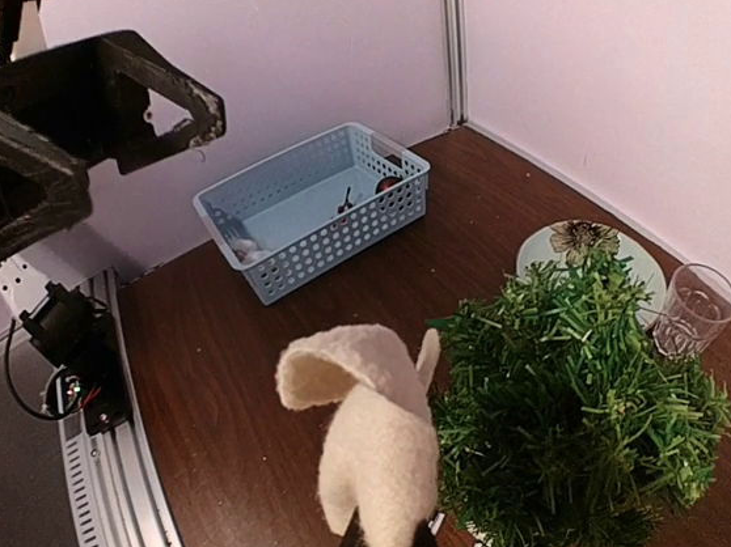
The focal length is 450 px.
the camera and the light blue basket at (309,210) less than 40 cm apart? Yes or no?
no
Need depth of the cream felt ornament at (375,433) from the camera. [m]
about 0.072 m
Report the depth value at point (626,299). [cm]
about 16.2 cm
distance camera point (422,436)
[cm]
about 7.1 cm
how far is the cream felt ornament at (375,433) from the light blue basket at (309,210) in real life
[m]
about 0.641 m
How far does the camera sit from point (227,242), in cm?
about 54.1 cm
